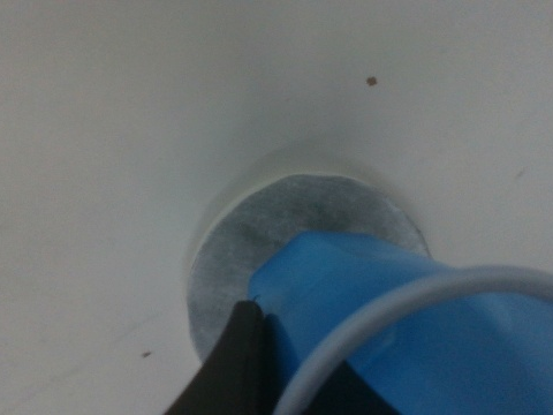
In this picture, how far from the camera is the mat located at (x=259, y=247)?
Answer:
16.0 cm
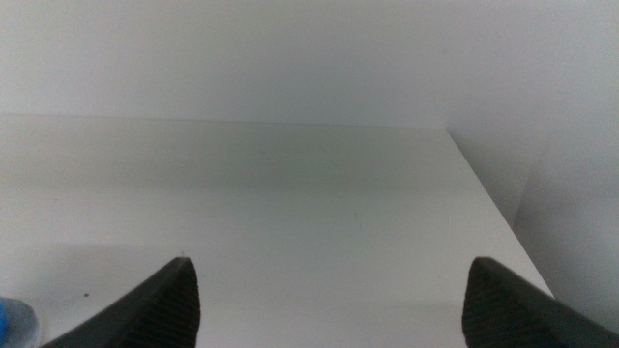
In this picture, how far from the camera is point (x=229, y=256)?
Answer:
38.5 cm
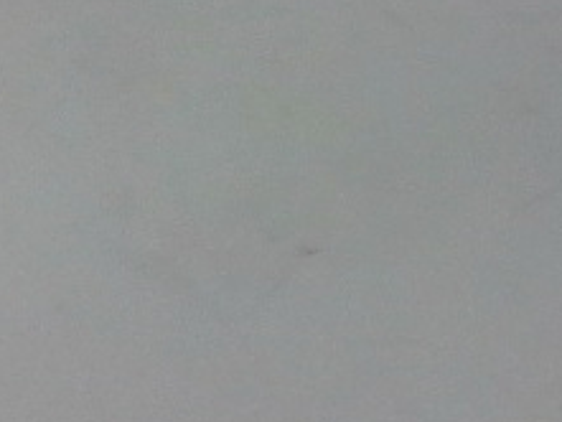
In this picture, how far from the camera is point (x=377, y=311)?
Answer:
37.1 cm
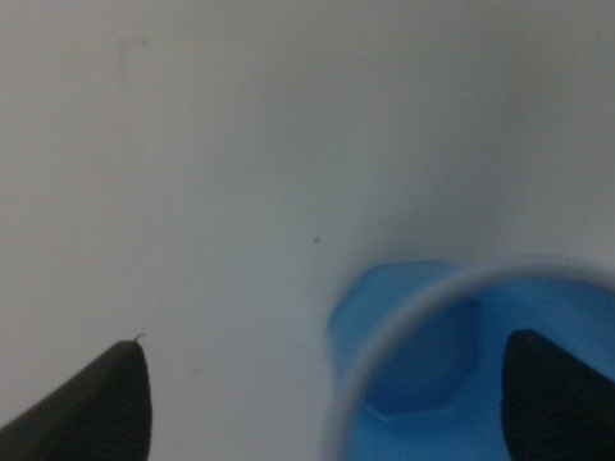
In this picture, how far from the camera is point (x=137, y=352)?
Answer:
11.1 cm
